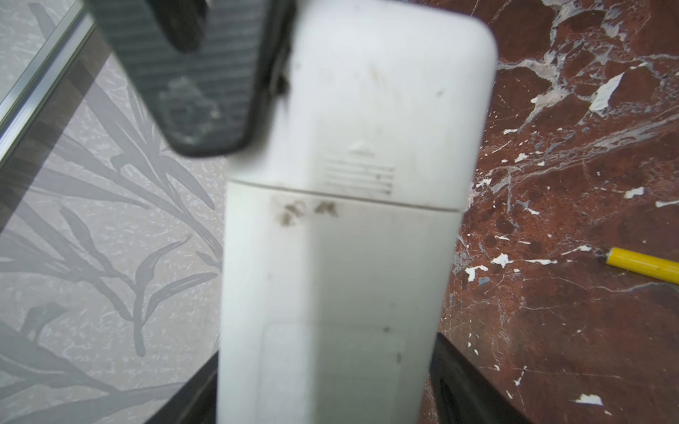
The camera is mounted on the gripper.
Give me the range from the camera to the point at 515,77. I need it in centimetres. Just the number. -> 22.5
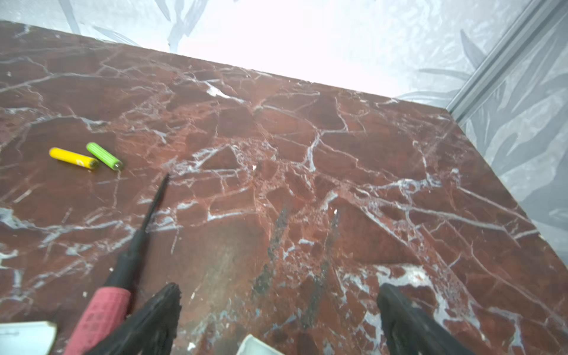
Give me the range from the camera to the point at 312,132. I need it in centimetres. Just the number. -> 29.4
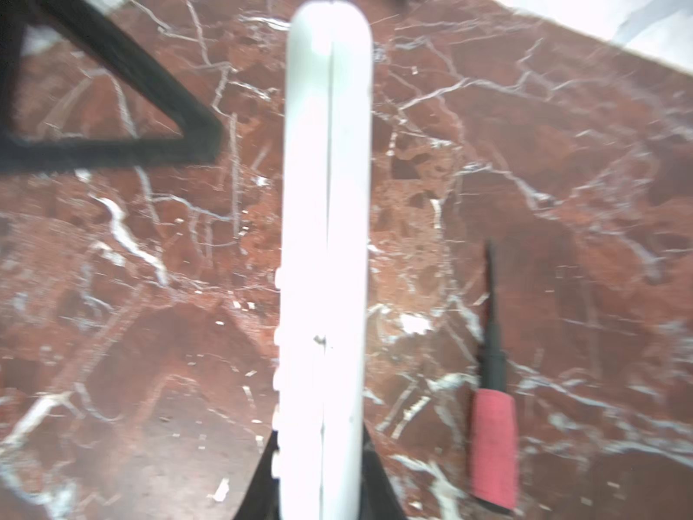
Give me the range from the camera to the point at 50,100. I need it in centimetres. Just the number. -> 30.2
